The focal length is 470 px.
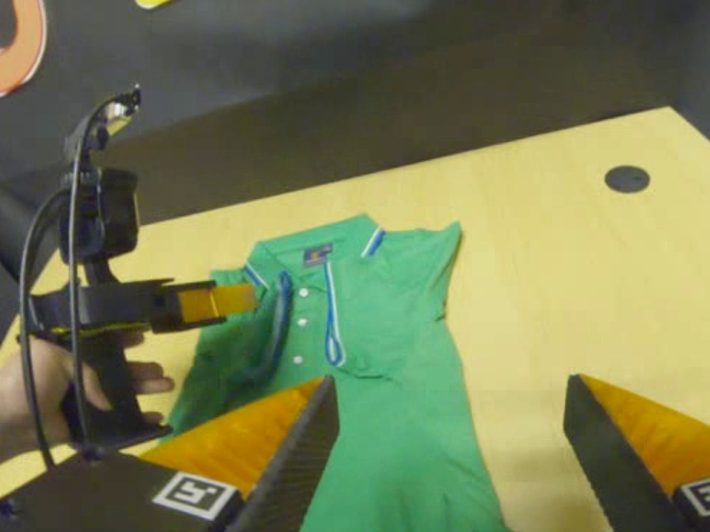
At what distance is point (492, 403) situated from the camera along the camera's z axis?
343 millimetres

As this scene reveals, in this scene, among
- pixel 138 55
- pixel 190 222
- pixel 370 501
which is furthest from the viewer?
pixel 190 222

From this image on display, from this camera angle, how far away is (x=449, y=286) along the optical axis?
0.453 m

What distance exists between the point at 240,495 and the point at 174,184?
0.667m

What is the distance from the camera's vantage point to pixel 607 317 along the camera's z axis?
0.355 m

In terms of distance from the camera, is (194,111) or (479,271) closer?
(479,271)

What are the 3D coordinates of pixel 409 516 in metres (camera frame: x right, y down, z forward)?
(0.027, 0.217, 0.295)

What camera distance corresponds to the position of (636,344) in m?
0.324

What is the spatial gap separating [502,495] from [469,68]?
503 mm

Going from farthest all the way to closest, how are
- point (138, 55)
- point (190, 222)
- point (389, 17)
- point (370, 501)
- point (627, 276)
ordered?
point (190, 222), point (138, 55), point (389, 17), point (627, 276), point (370, 501)

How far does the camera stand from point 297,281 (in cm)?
52.3

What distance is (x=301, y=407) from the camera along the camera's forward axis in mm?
143

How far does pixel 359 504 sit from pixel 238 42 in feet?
1.792

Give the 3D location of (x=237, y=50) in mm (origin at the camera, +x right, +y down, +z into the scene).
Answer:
(-155, -280, 483)

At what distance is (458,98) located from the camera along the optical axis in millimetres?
524

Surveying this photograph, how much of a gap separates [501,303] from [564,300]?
0.195 feet

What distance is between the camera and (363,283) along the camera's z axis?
48.4 cm

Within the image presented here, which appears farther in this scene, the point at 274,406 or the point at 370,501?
the point at 370,501

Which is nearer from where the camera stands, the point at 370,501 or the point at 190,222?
the point at 370,501

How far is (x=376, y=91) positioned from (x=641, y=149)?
1.172 ft

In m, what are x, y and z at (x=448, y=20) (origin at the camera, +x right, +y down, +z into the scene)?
(0.093, -0.303, 0.427)

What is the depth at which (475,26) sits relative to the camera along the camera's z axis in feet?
1.412

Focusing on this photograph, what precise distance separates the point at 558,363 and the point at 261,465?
0.306 meters
